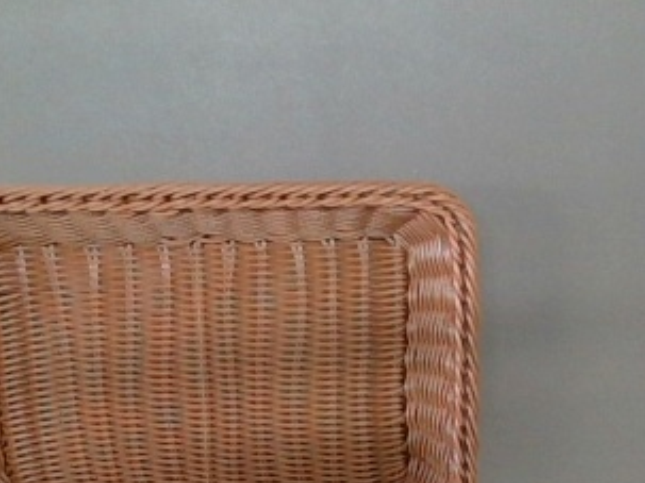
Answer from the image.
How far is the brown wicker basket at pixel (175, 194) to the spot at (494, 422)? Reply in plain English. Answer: Estimated: 26.6 cm.
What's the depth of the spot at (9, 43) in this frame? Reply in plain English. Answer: Somewhere near 52.7 cm.
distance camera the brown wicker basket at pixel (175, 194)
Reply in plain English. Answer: That's 48.3 cm.
